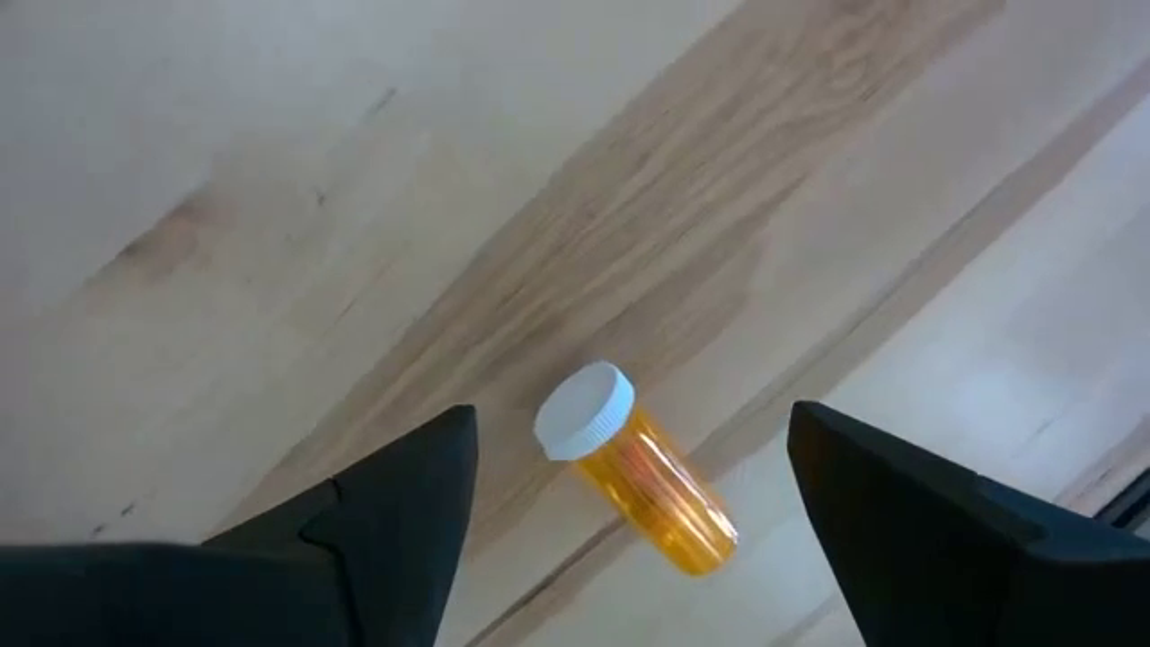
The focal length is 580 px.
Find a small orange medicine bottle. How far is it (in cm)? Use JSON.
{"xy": [597, 432], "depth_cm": 13.7}
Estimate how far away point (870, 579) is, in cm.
8.2
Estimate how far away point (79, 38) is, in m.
0.113
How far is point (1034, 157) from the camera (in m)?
0.176
